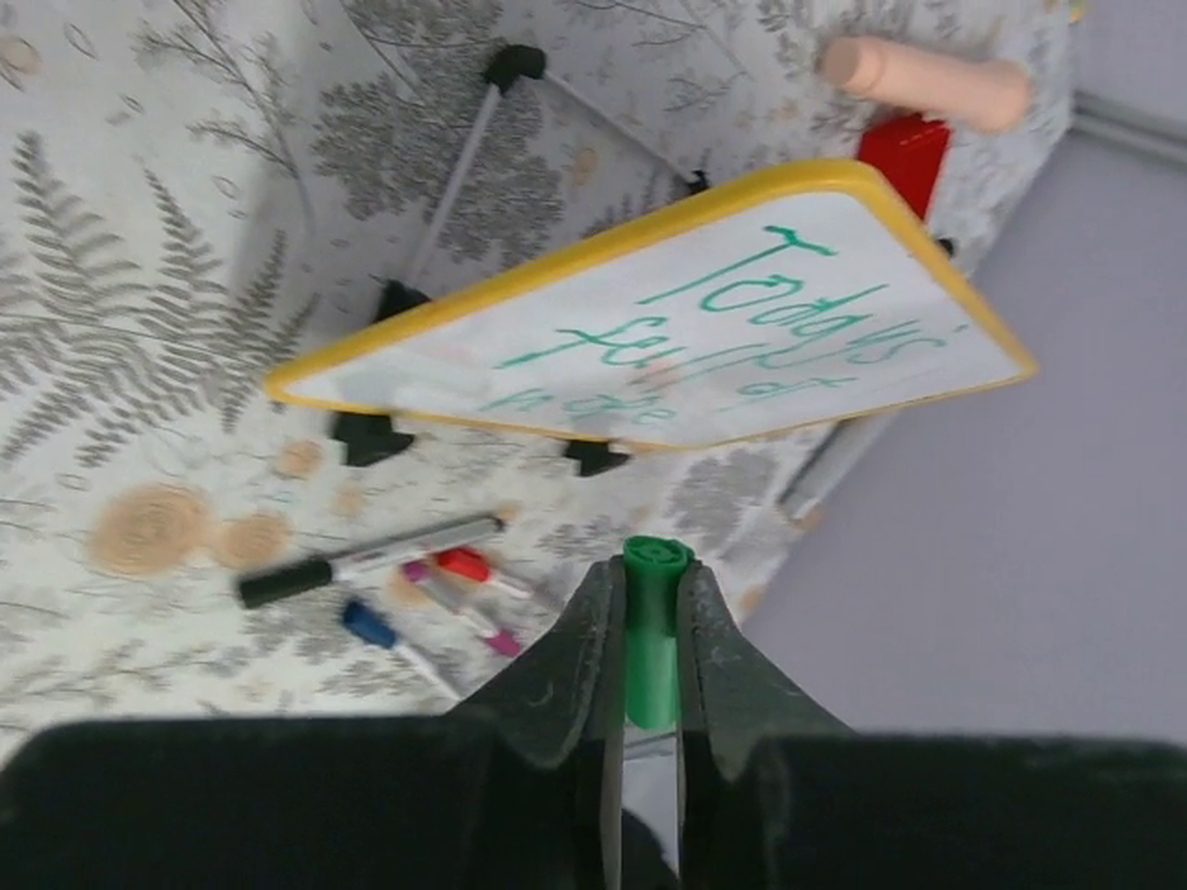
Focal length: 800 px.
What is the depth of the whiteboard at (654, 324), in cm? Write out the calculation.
Actual size ~ 21.9 cm
Edge pixels: (293, 401), (948, 262)
Size in pixels = sqrt((948 - 293)**2 + (401 - 262)**2) = 670 px
Distance from the camera = focal length * actual size / size in pixels = 800 * 21.9 / 670 = 26.1 cm
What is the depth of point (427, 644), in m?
0.45
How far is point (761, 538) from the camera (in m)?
0.76
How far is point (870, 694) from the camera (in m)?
0.80
